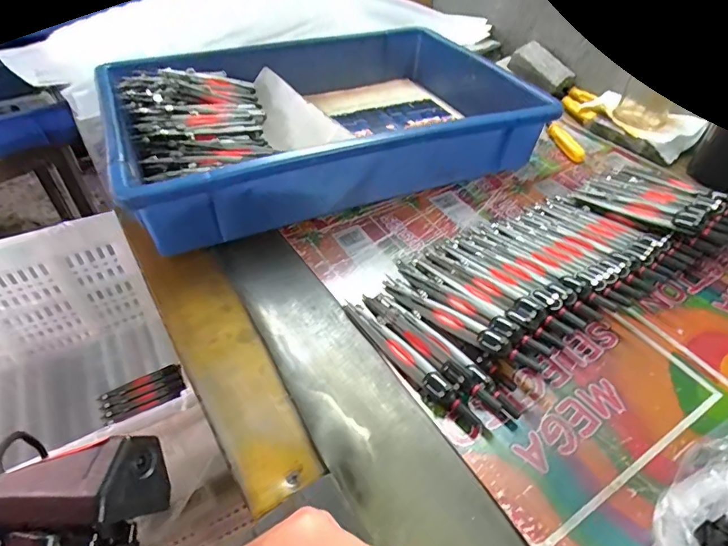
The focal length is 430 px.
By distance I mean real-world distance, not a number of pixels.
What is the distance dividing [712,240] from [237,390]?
39.2cm

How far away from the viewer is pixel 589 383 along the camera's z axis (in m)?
0.296

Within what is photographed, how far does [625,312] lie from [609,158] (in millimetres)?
245

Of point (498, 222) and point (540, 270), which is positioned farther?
point (498, 222)

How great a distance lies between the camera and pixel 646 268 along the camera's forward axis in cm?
34.2

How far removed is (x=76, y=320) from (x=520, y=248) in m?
0.644

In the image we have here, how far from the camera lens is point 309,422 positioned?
0.264 meters

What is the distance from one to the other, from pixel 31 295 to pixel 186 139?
38.4 cm

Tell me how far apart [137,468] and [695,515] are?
0.246 metres

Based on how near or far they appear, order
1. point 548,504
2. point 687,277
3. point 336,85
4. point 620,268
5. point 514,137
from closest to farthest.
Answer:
point 548,504 → point 620,268 → point 687,277 → point 514,137 → point 336,85

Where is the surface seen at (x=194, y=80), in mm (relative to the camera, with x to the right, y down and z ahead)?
(-178, -203, 455)

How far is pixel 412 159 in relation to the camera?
407 millimetres

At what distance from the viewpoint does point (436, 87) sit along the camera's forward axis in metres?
0.615

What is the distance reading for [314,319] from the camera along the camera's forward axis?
326 millimetres

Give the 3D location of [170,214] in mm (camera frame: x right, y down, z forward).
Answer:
(-146, -44, 326)

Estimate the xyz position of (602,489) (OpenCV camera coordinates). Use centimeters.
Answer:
(13.6, 12.4, 24.7)

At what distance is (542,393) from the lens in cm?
28.9

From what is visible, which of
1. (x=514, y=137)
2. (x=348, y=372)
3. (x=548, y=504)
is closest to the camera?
(x=548, y=504)

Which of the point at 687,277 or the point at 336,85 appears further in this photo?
the point at 336,85

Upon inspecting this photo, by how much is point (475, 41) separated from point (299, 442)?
0.665m

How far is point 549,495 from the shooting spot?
244mm

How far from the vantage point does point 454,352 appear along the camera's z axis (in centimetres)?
29.9

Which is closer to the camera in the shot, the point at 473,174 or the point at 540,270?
the point at 540,270
